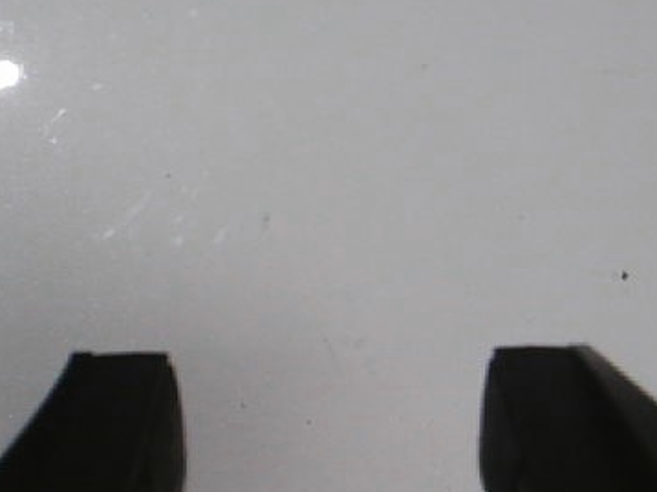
Distance of pixel x=333, y=297 from the lens (mm)? Number only. -> 360
Guess how far pixel x=321, y=489 is from the lens. In mm, please. Number only. -> 334
Work out how far pixel x=348, y=163 is from the camera's viewpoint. In mm, please. Number only. -> 382
